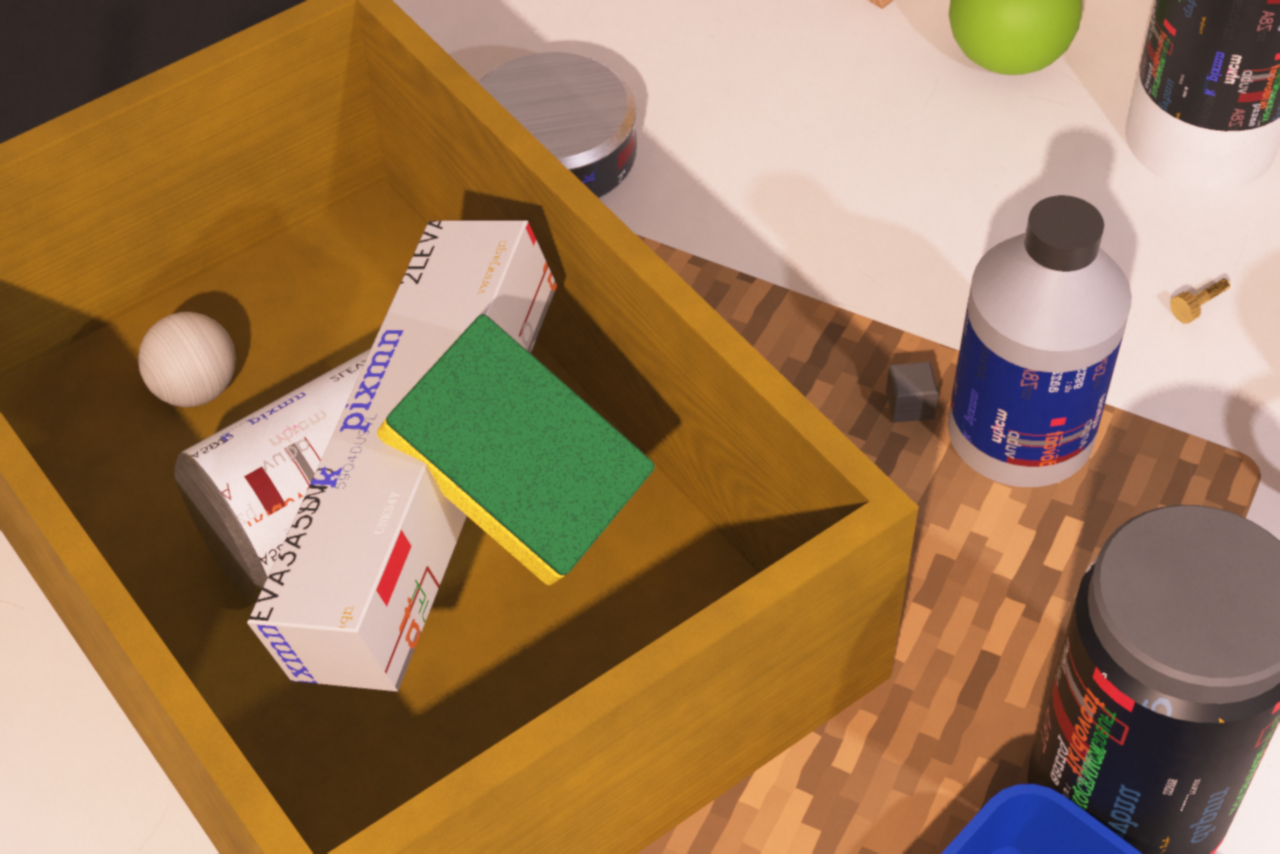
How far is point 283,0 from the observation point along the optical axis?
2.108 metres

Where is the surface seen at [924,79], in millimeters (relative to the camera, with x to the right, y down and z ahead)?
(149, -182, 1046)

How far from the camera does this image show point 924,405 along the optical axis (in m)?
0.896

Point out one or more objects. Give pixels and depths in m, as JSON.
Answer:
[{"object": "bottle", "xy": [1039, 348], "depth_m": 0.809}, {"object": "box", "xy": [381, 495], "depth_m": 0.734}]

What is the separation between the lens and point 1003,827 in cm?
75.7

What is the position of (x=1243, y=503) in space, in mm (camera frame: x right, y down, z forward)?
(264, 33, 874)

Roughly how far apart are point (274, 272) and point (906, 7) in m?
0.374

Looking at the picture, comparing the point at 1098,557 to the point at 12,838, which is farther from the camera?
the point at 12,838

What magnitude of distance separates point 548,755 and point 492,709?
0.473 feet

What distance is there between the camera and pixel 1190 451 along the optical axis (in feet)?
2.927

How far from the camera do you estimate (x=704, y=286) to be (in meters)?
0.958

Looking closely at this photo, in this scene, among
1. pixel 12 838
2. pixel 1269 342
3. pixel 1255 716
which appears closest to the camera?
pixel 1255 716

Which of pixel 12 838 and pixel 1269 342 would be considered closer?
pixel 12 838

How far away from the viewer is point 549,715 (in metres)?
0.677

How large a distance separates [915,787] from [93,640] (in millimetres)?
326

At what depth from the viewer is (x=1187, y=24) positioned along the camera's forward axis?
927 millimetres

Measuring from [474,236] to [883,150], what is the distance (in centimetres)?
28.5

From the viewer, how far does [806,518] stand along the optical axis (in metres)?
0.783
